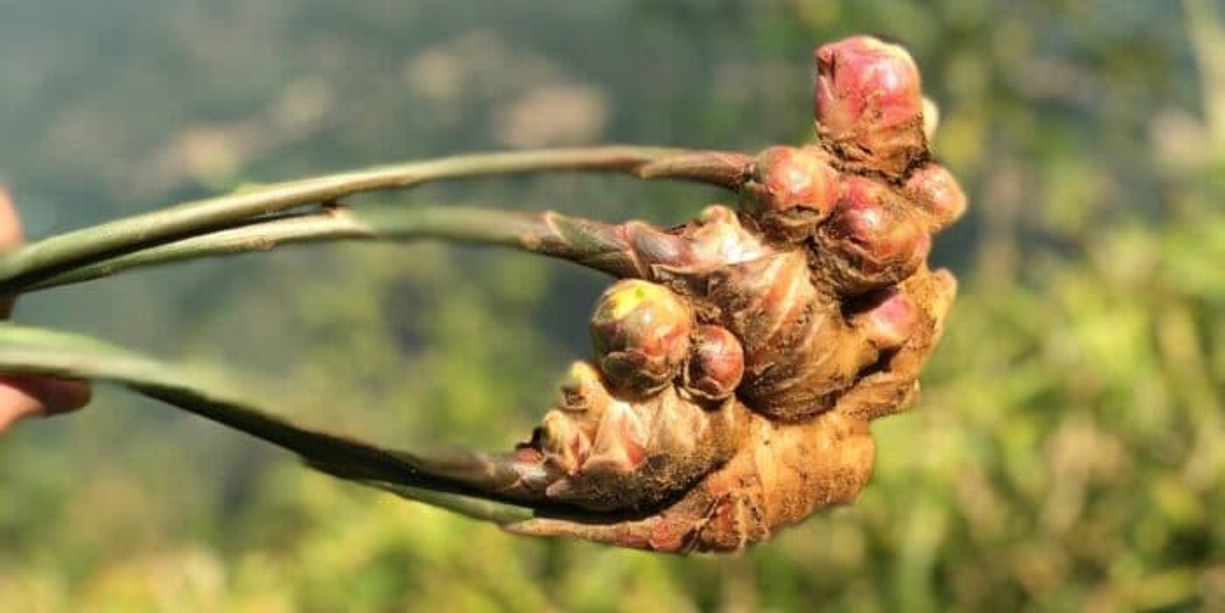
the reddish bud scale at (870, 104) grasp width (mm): 24
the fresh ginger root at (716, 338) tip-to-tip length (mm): 131
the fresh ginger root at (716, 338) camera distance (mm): 440
